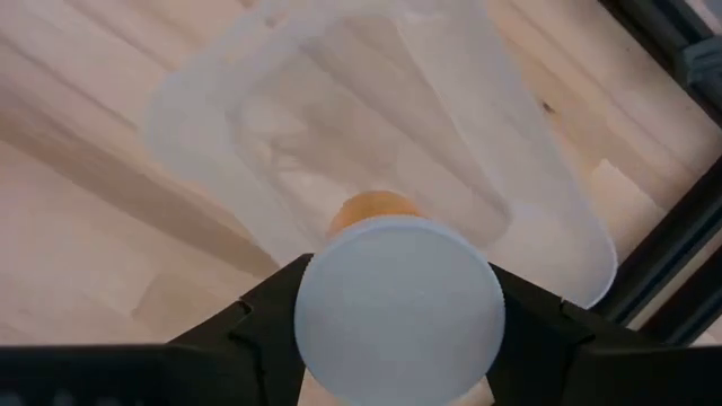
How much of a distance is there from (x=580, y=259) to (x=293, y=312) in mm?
254

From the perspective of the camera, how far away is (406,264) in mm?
74

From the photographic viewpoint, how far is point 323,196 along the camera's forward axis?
235 millimetres

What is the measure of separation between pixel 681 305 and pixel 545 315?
28.9 cm

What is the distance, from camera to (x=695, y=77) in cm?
20.8

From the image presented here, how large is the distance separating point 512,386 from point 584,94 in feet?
0.72

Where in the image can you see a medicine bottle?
(372, 211)

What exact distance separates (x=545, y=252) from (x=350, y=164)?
5.99 inches

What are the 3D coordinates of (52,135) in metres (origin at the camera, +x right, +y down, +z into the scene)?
(-0.180, -0.042, 0.213)

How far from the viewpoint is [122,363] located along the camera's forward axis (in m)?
0.03

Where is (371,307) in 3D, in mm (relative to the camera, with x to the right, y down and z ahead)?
(3, 21, 75)

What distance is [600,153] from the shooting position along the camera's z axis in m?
0.24

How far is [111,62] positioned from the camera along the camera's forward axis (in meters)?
0.21

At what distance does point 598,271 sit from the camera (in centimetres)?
26.5

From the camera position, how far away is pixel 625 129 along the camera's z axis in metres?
0.24

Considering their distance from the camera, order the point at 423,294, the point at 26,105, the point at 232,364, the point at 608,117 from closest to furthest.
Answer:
1. the point at 232,364
2. the point at 423,294
3. the point at 26,105
4. the point at 608,117

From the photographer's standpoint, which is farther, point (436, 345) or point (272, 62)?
point (272, 62)

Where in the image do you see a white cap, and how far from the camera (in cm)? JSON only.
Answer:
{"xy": [397, 296], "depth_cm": 7.5}
